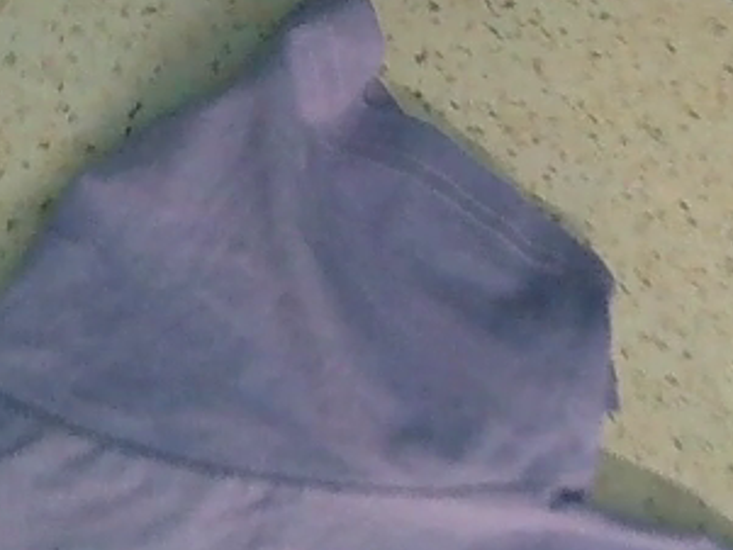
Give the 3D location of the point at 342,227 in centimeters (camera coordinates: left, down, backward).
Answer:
(0.6, -1.3, -25.9)

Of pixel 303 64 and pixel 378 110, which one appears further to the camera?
pixel 378 110

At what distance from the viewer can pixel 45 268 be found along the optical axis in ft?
0.762

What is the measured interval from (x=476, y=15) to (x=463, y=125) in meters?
0.035

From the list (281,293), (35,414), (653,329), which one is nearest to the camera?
(35,414)

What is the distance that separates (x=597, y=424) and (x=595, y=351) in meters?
0.020

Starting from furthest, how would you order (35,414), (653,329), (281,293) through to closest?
(653,329) → (281,293) → (35,414)

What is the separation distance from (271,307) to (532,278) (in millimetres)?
75

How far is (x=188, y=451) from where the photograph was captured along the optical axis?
0.241 metres

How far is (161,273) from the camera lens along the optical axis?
0.245 m

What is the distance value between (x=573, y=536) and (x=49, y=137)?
18.4cm

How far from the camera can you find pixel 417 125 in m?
0.269

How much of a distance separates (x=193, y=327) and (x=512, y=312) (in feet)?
0.286

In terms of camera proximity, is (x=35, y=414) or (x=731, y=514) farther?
(x=731, y=514)

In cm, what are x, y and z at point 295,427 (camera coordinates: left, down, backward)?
(1.8, 4.0, -25.3)

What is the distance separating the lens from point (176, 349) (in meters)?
0.244

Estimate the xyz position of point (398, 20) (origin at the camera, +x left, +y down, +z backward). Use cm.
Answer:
(-1.0, -7.5, -28.1)

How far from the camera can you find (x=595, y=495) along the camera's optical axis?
28.8 cm

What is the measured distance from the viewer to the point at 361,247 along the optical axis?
0.261m

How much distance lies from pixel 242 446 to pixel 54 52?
110 millimetres

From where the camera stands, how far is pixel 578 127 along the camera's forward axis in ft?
0.991

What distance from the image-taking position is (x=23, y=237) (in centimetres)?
23.4
